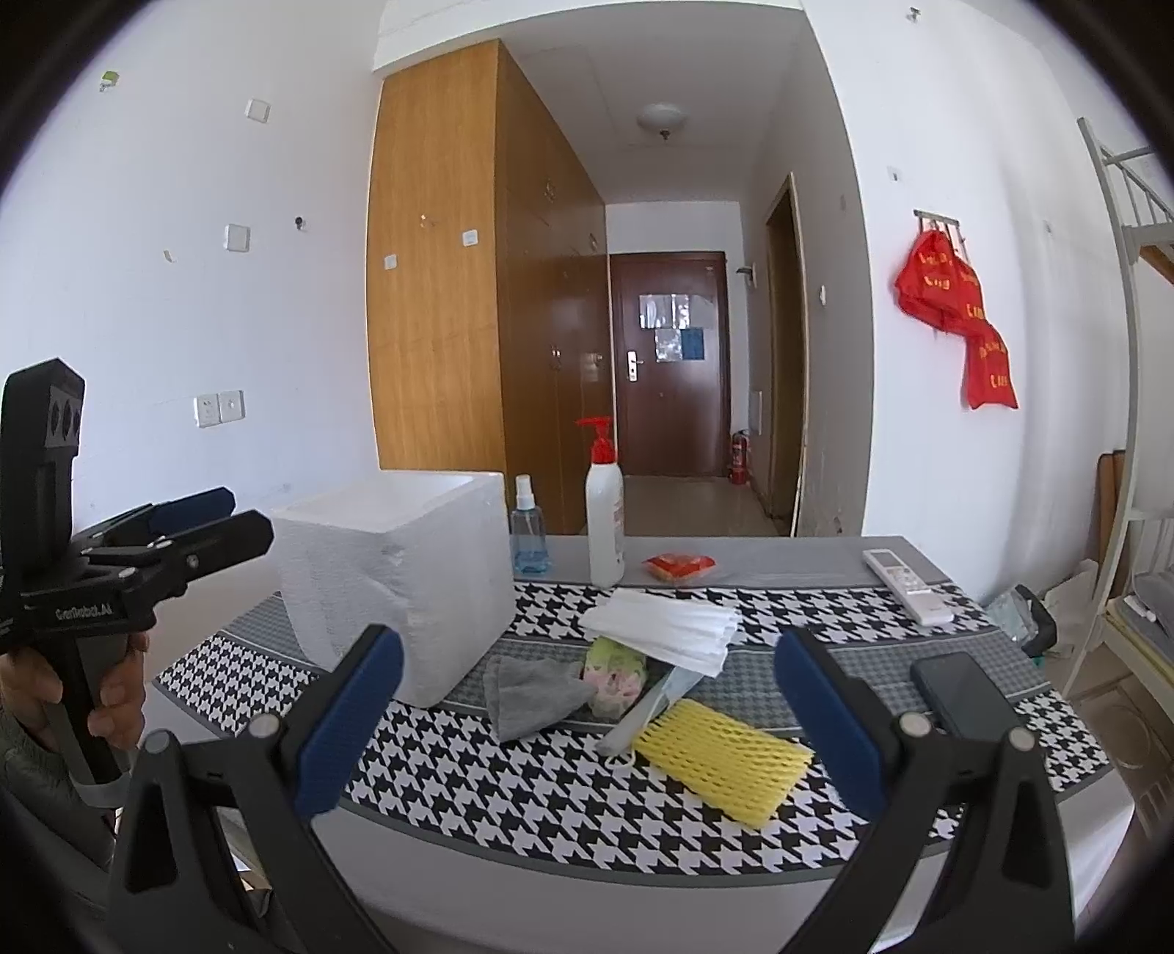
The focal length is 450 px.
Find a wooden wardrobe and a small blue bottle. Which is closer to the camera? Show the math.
Wooden wardrobe: pixel (486, 329), depth: about 150.7 cm
Small blue bottle: pixel (527, 528), depth: about 57.0 cm
Comparison: 57.0 < 150.7
Closer: small blue bottle
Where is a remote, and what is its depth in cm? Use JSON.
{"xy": [923, 604], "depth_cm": 38.6}
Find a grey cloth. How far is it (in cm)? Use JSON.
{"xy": [527, 693], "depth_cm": 32.1}
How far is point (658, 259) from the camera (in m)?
3.56
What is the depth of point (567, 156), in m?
2.22
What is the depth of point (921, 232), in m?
0.98
